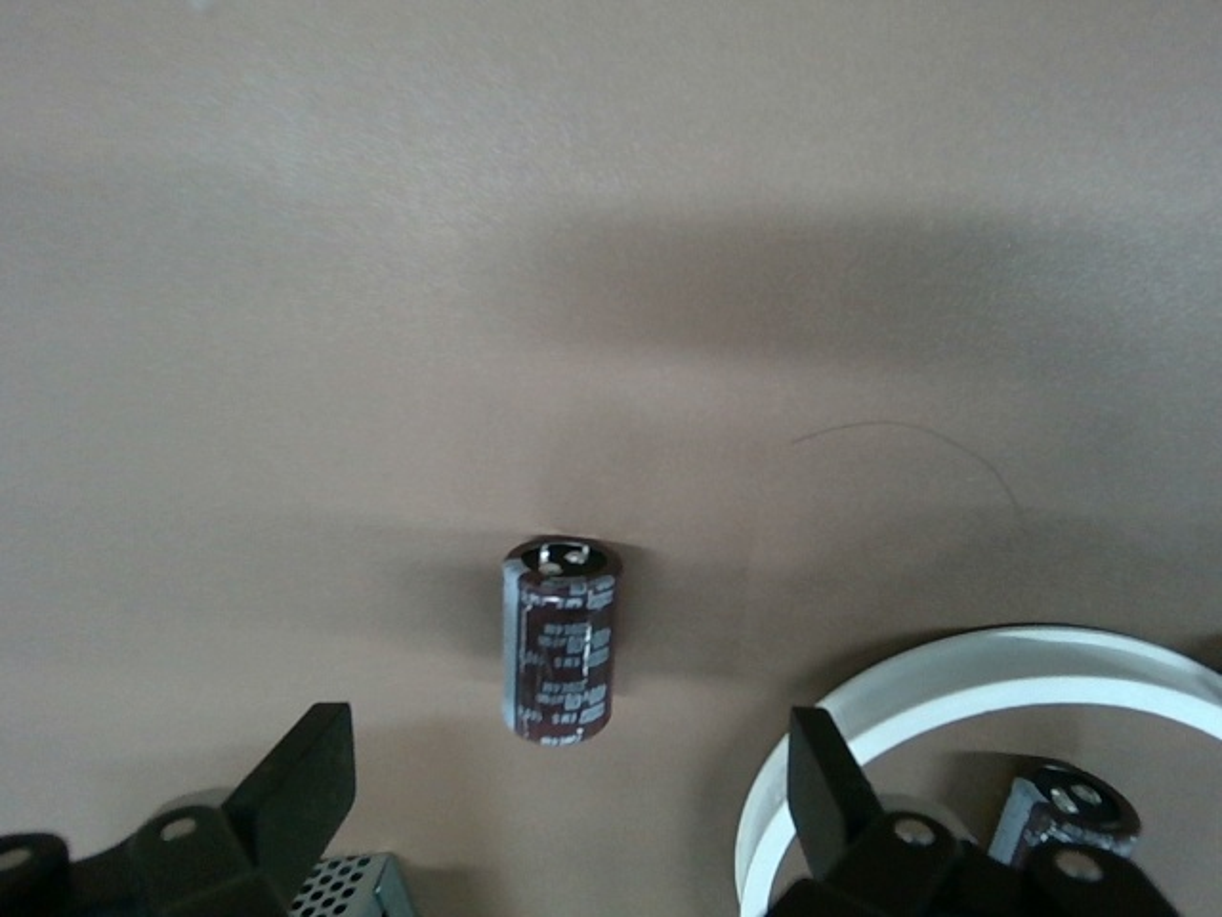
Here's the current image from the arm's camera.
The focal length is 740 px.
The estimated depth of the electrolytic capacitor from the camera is 7.1 inches.
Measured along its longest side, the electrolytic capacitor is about 2.1 inches.
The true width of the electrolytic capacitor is 1.1 inches.
